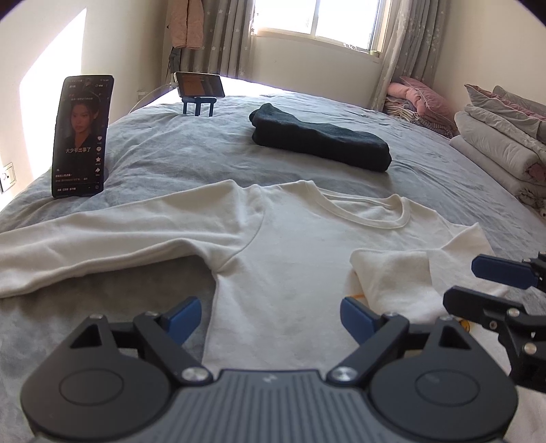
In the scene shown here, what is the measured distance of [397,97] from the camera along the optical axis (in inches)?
72.66

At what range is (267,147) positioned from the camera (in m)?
0.446

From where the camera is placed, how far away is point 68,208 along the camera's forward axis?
22.4cm

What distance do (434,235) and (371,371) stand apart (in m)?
0.320

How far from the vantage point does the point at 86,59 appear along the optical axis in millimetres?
822

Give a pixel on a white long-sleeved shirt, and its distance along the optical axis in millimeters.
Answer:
[290,245], 242 millimeters

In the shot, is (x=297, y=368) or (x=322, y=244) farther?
(x=322, y=244)

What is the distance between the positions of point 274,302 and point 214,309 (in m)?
0.046

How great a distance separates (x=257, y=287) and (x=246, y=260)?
0.028 m

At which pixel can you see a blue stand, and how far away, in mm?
[198,100], 563 mm

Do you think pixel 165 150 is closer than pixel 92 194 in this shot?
No

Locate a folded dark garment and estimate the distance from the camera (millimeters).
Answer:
(321, 140), 431 millimeters

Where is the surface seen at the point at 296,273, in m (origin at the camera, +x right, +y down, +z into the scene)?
(0.023, 0.028, 0.215)

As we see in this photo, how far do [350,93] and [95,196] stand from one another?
8.271 feet

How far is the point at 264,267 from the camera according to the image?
21.2 centimetres

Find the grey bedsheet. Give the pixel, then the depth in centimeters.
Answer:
[171, 147], 37.3 centimeters

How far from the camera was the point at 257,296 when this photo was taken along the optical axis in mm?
189

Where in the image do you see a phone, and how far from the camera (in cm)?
(84, 136), 24.2 cm

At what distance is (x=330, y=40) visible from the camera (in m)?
1.862

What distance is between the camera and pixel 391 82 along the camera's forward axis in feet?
6.238

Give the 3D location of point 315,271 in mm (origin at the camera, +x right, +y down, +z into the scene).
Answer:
(40, 27, 220)
